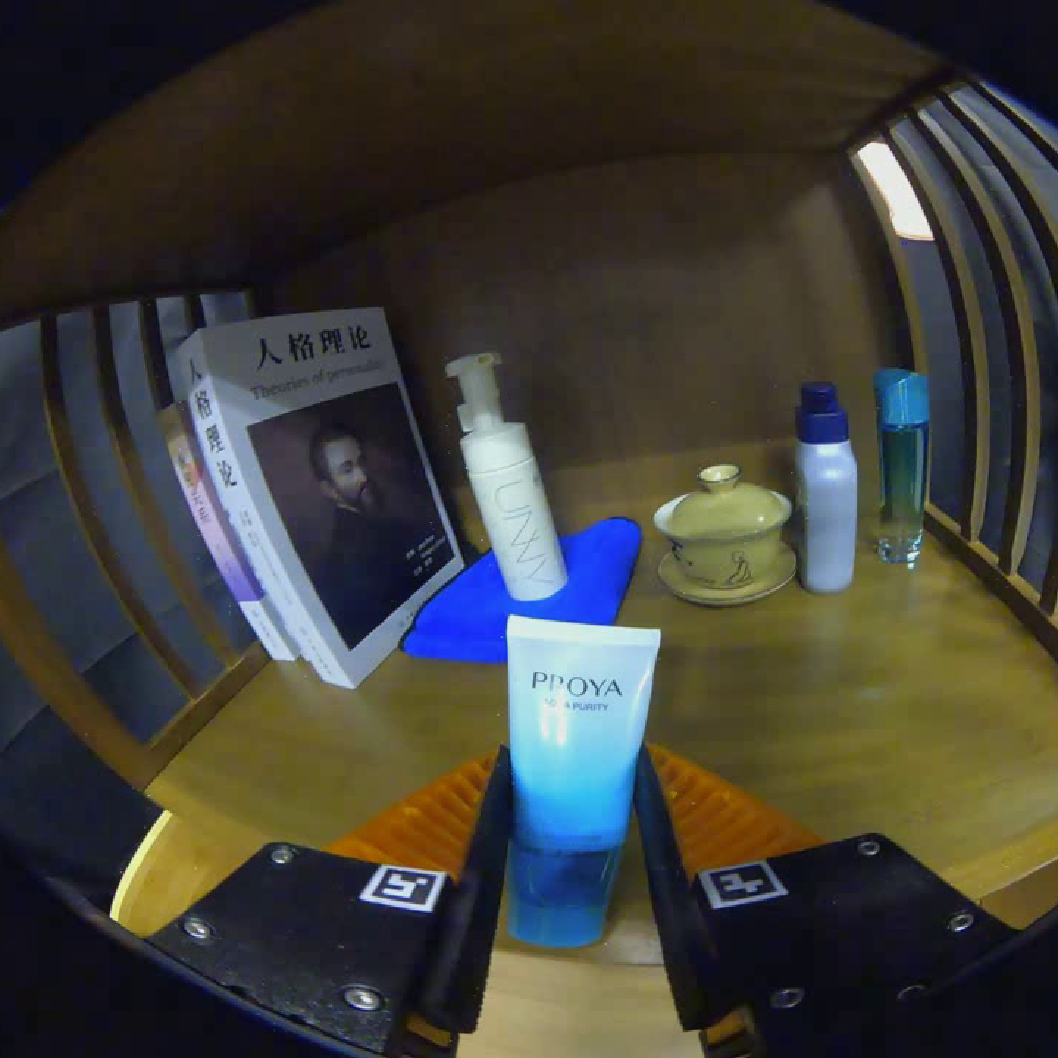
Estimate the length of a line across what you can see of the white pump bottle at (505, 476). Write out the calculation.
Physical size ≈ 4.5 cm
Opposite edges: (470, 488), (538, 466)
Size in the image = √((538 − 470)² + (488 − 466)²) = 71 px
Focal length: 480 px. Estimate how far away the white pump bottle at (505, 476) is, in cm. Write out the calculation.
Distance = focal length × physical size / size in the image = 480 × 4.5 / 71 = 30.4 cm
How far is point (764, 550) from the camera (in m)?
0.248
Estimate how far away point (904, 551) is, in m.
0.251
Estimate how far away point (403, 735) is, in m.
0.224
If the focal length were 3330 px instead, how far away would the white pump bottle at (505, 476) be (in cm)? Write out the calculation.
Distance = focal length × physical size / size in the image = 3330 × 4.5 / 71 = 211.1 cm
